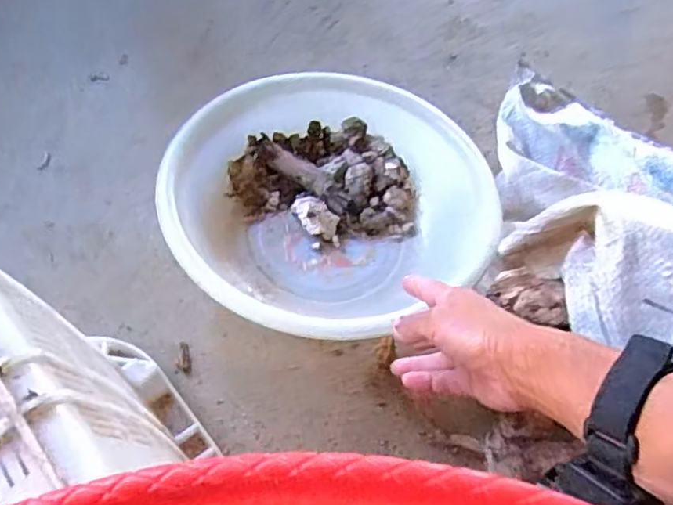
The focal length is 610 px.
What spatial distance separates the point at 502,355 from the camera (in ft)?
1.18

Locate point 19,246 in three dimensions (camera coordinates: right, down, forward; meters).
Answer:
(-0.320, -0.006, 0.614)

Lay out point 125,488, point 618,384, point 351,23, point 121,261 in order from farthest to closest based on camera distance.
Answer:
point 351,23, point 121,261, point 618,384, point 125,488

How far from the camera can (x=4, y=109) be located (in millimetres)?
696

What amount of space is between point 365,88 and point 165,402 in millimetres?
379

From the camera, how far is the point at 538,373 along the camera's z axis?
34.4 cm

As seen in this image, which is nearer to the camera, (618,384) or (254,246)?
(618,384)

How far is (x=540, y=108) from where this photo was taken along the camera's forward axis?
70.2 centimetres

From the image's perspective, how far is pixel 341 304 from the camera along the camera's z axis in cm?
59.7

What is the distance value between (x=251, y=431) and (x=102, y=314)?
18.8 cm

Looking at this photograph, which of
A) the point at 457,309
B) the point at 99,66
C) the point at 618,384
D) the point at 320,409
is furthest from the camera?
the point at 99,66

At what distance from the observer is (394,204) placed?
2.161 ft

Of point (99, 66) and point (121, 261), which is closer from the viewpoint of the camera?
point (121, 261)

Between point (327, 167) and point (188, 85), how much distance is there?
0.691 feet

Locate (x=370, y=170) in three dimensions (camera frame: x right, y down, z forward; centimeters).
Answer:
(3.6, -8.9, 66.8)

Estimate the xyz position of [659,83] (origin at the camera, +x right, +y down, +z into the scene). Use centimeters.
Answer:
(42.4, -22.2, 81.7)

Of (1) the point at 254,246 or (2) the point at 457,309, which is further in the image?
(1) the point at 254,246

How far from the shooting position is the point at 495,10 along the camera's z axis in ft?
2.84

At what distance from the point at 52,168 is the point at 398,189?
0.38 metres

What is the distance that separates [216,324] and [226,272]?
52mm

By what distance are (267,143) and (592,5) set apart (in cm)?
55.4

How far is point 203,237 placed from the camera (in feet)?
1.95

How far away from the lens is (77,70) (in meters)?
0.73
